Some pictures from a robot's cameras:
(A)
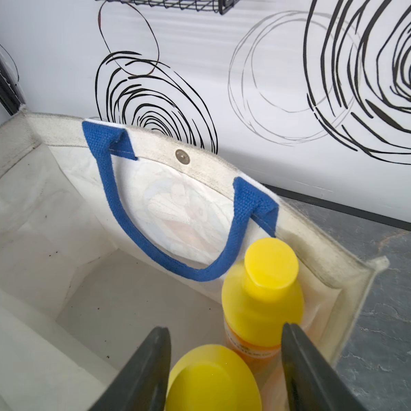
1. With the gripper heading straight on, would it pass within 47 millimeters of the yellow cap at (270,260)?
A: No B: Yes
B: Yes
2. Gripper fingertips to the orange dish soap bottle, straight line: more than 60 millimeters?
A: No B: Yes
A: No
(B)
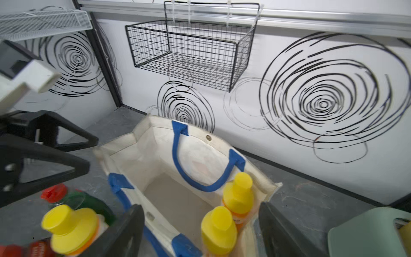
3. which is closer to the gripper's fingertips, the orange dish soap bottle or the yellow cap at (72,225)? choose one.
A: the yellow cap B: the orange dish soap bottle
B: the orange dish soap bottle
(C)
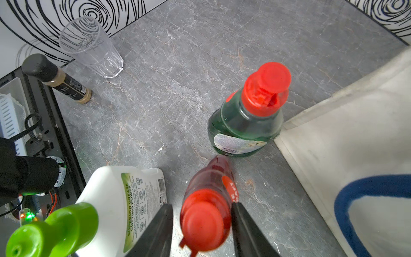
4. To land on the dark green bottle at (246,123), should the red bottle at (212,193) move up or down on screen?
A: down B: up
B: up
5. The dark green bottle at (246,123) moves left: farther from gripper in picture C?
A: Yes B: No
B: No
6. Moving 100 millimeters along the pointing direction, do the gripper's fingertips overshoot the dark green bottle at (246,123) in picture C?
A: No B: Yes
B: Yes
